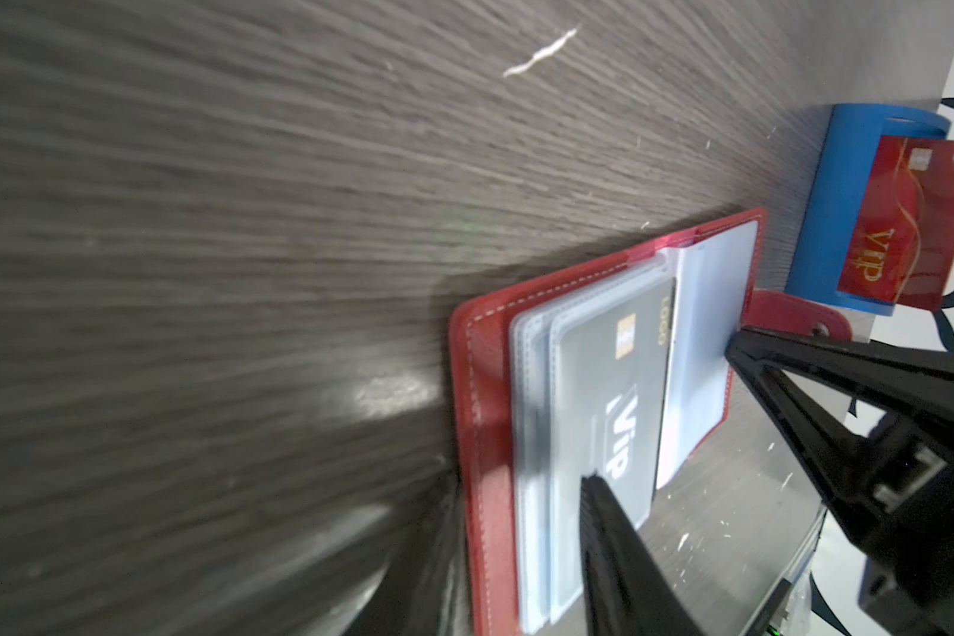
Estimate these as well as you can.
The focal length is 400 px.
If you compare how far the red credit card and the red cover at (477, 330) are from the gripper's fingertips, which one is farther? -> the red credit card
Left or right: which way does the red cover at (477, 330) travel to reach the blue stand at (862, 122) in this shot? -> right
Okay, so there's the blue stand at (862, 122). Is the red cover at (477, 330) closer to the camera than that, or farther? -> closer
